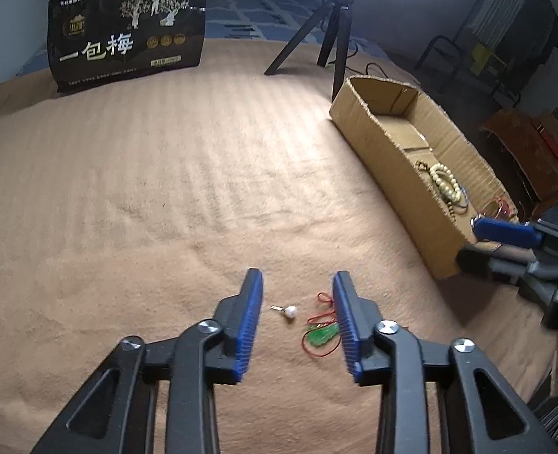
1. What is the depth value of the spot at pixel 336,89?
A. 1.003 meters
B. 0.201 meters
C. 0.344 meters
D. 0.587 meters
C
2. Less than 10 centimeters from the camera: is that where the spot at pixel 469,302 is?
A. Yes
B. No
B
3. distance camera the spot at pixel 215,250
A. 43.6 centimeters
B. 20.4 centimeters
B
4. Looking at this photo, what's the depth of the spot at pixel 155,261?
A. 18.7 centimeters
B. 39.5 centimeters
A
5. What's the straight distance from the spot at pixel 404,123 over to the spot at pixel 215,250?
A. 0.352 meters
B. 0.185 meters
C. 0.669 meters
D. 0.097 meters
A
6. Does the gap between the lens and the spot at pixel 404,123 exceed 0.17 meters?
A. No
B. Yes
B
